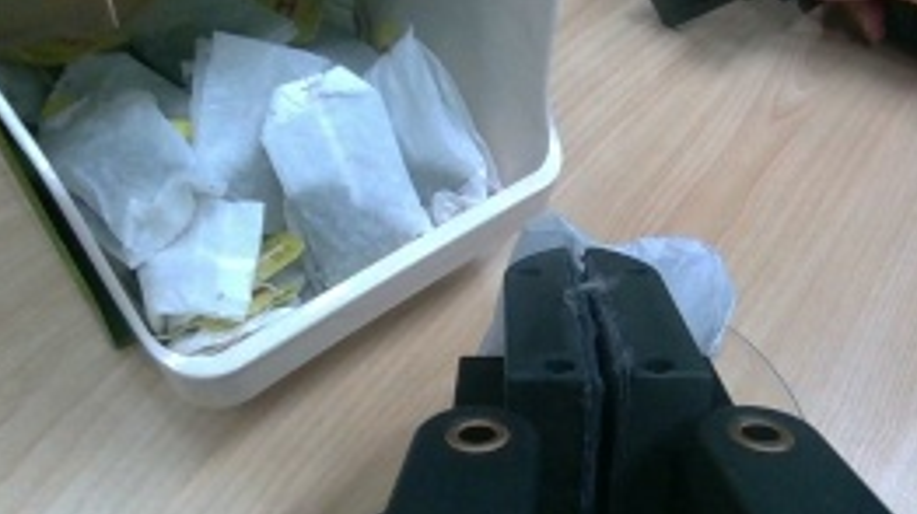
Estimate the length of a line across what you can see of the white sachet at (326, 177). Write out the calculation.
Physical size ≈ 3.6 cm
Edges: (286, 193), (397, 151)
Size in the image = √((397 - 286)² + (193 - 151)²) = 119 px
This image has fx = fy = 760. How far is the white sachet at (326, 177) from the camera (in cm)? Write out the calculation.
Depth = focal length × physical size / size in the image = 760 × 3.6 / 119 = 23.0 cm
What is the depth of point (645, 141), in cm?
33.8
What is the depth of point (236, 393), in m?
0.194
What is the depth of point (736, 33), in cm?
39.4
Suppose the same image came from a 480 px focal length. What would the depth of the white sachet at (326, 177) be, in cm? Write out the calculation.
Depth = focal length × physical size / size in the image = 480 × 3.6 / 119 = 14.5 cm
